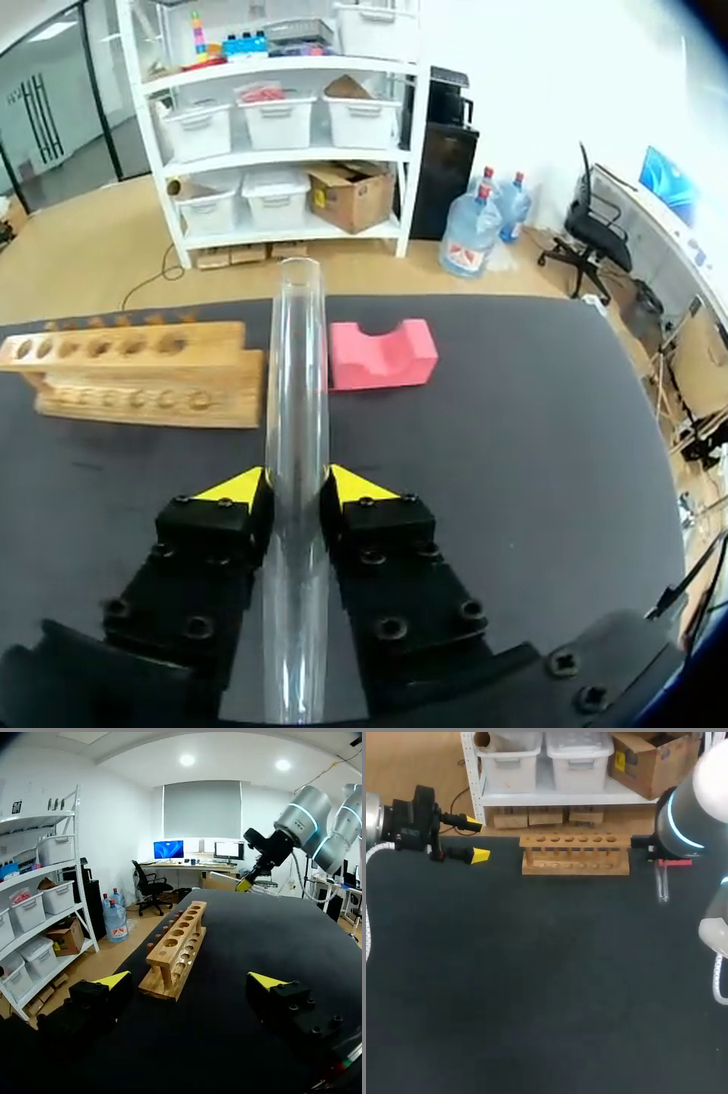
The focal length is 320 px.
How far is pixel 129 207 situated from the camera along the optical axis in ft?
6.09

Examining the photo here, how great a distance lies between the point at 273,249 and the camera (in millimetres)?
1497

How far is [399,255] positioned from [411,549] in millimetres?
1676

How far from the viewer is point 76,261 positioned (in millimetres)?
1444

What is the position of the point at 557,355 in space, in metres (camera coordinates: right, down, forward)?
(0.229, -0.007, 0.327)

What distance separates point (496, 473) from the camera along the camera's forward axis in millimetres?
239

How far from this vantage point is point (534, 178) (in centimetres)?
175.9

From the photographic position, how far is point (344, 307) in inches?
12.81

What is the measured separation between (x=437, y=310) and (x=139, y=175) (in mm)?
3541

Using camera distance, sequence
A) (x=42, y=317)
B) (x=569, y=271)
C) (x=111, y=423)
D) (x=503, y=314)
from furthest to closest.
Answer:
(x=569, y=271), (x=42, y=317), (x=503, y=314), (x=111, y=423)

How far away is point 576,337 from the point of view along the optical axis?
0.35m

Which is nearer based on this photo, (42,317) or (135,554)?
(135,554)

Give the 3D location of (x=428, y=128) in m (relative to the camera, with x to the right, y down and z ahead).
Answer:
(0.362, -1.098, 1.201)

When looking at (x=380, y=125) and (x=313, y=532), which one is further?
(x=380, y=125)

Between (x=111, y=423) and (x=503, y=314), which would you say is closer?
(x=111, y=423)

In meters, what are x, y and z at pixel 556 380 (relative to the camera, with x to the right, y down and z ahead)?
(0.212, 0.019, 0.305)

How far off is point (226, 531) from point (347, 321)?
263 millimetres

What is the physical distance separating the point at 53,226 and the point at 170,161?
7.083 feet

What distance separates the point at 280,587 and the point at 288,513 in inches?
1.04

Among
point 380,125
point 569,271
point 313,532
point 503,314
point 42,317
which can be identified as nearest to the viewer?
point 313,532

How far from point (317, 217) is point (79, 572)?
5.330 ft

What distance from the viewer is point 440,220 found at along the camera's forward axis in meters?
1.64

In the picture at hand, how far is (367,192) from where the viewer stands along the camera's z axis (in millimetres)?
1302
